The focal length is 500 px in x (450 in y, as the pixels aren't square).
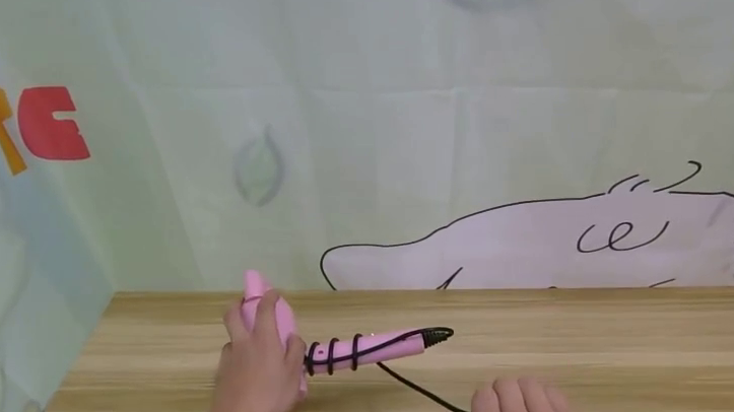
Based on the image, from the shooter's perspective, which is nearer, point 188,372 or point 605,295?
point 188,372

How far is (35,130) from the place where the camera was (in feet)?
1.853

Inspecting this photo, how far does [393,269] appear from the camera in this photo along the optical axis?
72.3 centimetres

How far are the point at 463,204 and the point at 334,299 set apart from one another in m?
0.242

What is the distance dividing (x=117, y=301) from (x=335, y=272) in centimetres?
32.7

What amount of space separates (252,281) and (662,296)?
1.925 ft

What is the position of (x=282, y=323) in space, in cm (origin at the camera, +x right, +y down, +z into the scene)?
(-9.0, 14.0, 51.8)

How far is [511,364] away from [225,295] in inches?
16.74

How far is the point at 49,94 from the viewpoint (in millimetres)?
555

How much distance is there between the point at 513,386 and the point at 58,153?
569 mm

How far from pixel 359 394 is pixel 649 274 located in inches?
18.29

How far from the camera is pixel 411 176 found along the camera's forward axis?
2.040 feet

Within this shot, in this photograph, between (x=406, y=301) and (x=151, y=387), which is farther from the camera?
(x=406, y=301)

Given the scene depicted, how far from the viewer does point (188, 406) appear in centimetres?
55.3

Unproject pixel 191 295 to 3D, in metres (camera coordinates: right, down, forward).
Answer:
(-0.269, 0.152, 0.734)

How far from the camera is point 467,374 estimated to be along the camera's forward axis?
23.96 inches

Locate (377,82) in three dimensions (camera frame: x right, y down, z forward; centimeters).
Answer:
(1.0, -14.6, 55.4)

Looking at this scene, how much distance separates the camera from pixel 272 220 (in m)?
0.658

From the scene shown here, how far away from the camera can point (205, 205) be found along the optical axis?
64.3 centimetres

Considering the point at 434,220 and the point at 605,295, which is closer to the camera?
the point at 434,220

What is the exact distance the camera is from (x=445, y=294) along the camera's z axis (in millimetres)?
741
